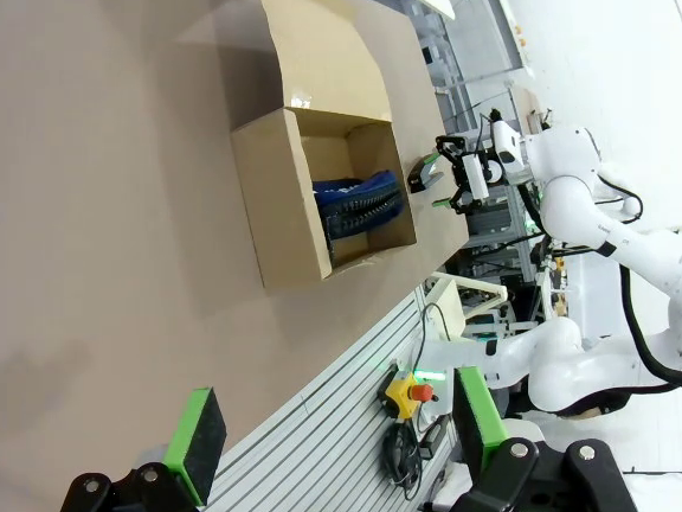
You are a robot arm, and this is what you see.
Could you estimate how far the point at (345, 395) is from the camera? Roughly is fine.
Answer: Looks like 80 cm.
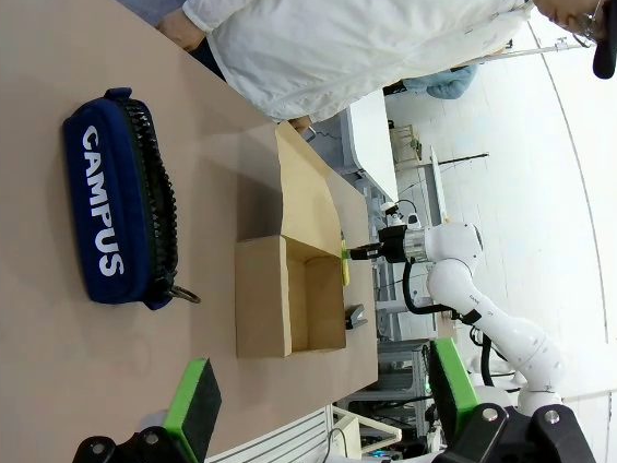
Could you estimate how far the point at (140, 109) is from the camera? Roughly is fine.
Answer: Looks like 35 cm.
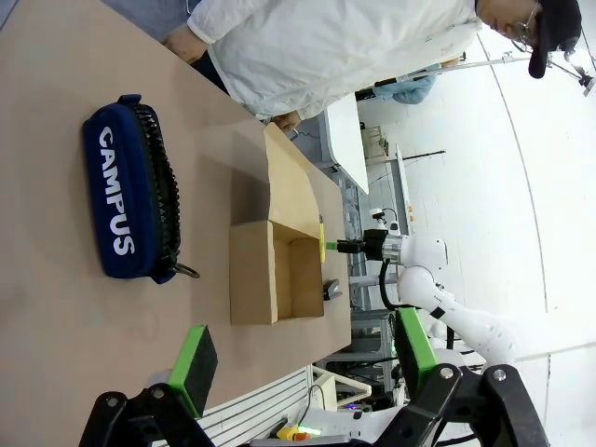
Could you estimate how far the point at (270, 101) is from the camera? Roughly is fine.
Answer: Looks like 78 cm.
